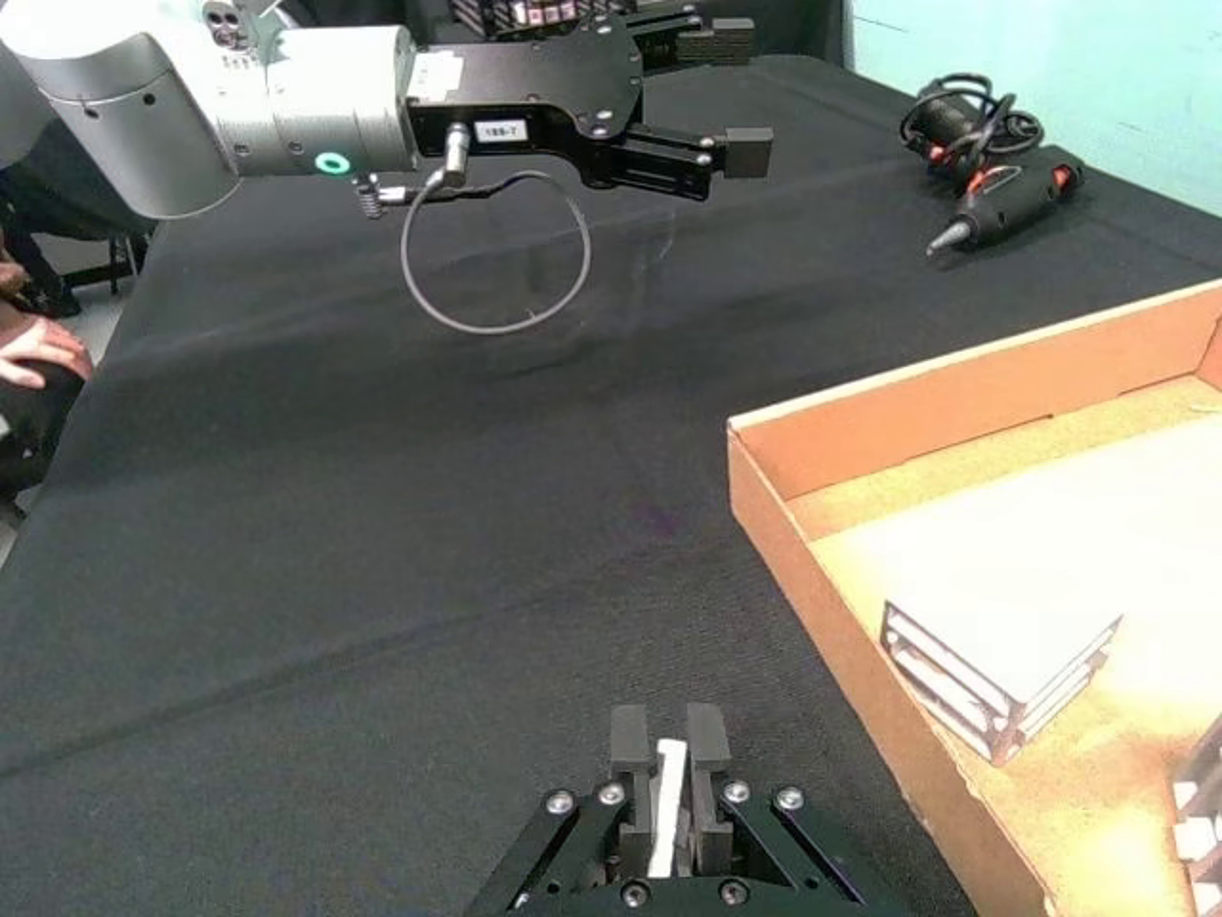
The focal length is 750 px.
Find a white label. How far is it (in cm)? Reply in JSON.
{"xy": [434, 67], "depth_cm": 31.1}
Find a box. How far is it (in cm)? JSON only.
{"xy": [1062, 830], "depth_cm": 17.8}
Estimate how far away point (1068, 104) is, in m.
0.794
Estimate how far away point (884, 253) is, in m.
0.407
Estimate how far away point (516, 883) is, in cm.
11.5
